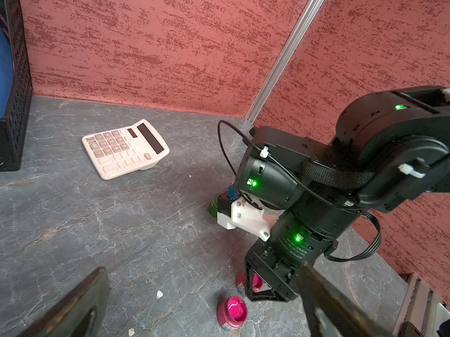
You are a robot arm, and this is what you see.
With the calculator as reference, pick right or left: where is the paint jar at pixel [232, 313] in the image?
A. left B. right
B
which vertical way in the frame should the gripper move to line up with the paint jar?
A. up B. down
B
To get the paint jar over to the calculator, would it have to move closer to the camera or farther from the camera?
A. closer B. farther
B
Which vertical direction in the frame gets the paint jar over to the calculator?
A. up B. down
A
